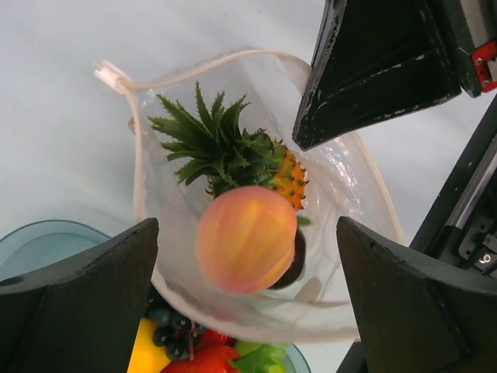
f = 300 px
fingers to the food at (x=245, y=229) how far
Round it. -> 0.03 meters.
